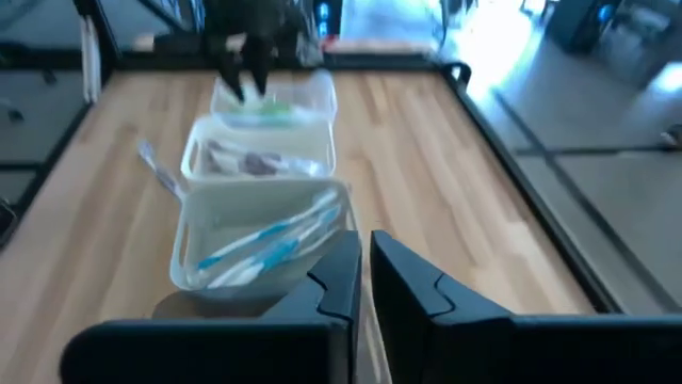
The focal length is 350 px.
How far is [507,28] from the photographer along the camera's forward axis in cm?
335.2

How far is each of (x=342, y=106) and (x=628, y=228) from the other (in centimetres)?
175.5

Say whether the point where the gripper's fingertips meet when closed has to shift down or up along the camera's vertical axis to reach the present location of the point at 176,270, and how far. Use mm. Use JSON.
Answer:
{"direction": "down", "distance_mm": 62}

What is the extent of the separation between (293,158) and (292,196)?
0.214 ft

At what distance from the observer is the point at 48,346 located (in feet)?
1.156

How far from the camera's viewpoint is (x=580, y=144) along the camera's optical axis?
2.137m

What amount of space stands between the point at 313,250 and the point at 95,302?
252mm

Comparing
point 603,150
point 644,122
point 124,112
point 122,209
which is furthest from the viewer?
point 644,122

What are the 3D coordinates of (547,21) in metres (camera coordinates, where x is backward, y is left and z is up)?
(-3.376, -2.039, 1.638)

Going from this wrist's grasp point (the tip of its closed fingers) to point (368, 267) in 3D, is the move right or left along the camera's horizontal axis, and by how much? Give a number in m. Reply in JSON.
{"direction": "right", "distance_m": 0.026}

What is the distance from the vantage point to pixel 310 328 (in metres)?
0.036

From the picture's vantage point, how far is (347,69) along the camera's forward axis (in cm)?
79.7

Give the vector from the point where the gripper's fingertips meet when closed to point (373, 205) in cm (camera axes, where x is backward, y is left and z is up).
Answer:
(-41.4, -4.1, -0.6)

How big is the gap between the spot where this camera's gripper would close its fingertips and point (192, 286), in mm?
322

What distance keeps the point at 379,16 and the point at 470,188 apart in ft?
10.065

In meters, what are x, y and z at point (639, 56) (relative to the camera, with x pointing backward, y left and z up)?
(-2.764, -2.413, 1.067)

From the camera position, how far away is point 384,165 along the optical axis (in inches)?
23.04

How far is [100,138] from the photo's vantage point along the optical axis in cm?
57.6

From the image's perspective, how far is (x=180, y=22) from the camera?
2.233 feet

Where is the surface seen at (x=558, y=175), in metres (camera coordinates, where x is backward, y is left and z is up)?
(-1.919, -1.220, 0.076)

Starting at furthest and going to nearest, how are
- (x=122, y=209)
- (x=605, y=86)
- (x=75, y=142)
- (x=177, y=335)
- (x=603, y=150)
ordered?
(x=605, y=86)
(x=603, y=150)
(x=75, y=142)
(x=122, y=209)
(x=177, y=335)

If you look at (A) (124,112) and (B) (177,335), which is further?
(A) (124,112)

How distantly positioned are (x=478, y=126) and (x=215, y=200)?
509mm

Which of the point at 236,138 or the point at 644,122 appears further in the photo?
the point at 644,122

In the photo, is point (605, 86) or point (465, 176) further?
point (605, 86)

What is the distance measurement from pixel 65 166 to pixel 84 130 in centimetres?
9.1

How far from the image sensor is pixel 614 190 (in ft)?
6.119
